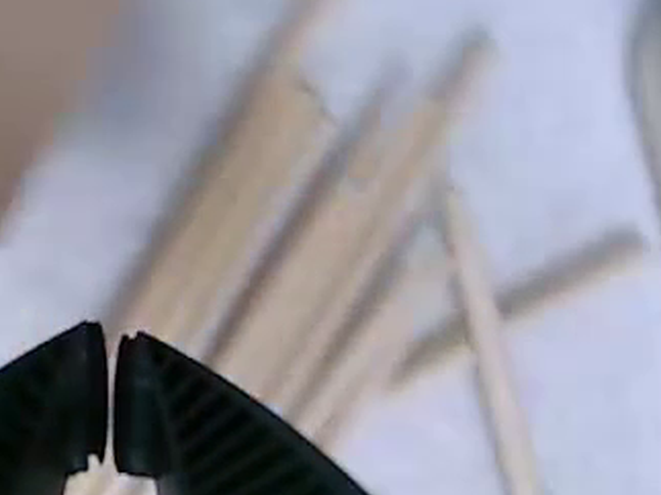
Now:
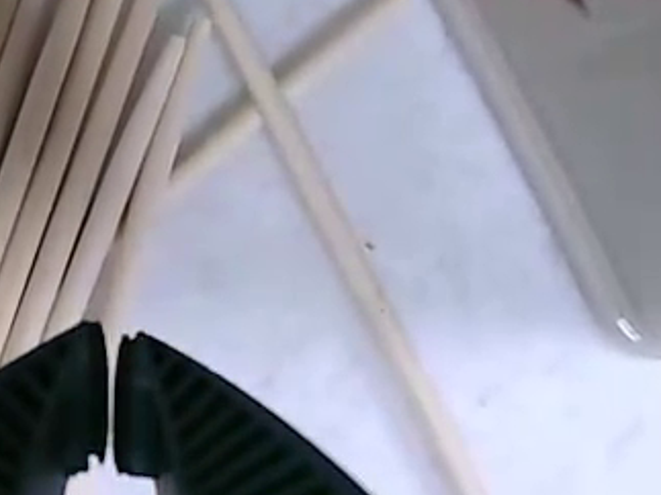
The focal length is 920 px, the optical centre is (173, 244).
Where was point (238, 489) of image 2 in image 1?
on the gripper
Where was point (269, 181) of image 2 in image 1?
[469, 416]
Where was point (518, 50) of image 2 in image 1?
out of view
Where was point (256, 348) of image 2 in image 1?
out of view
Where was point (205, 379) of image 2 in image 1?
on the gripper
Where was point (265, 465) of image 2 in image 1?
on the gripper
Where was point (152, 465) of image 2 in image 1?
on the gripper
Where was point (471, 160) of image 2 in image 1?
out of view
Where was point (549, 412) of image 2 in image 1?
out of view
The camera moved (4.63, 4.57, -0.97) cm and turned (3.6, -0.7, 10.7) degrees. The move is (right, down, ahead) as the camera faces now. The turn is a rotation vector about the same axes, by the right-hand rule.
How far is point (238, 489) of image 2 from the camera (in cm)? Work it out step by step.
In image 1: it moves with the camera, so can't triangulate
Estimated depth ~ 10.1 cm
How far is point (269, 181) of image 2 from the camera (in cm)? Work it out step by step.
In image 1: (469, 416)
Lens distortion: small
Without the rotation = (469, 416) rotated by (-3.6, 0.7, -10.7) degrees = (518, 417)
Disparity in x = 518 - 269 = 249 px
Pixels from centre = 518 - 173 = 345 px
Depth = (focal length * move right - pixels from centre * move ahead) / disparity = (920 * 4.63 - 345 * (-0.97)) / 249 = (4259.6 - (-334.65)) / 249 = 4594.25 / 249 = 18.5 cm
